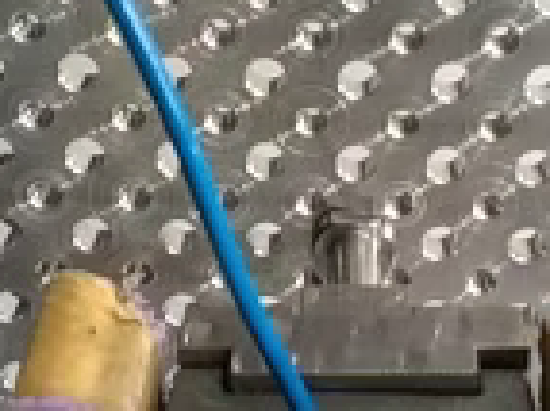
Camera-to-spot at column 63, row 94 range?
Roughly 250 millimetres from the viewpoint.
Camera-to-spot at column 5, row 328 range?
Roughly 280 millimetres from the viewpoint.
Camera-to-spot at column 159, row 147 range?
Roughly 254 millimetres from the viewpoint.
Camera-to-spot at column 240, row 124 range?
Roughly 251 millimetres from the viewpoint.
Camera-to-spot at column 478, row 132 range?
Roughly 249 millimetres from the viewpoint.
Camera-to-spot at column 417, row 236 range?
Roughly 262 millimetres from the viewpoint.
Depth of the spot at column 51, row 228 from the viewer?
266 millimetres or so.
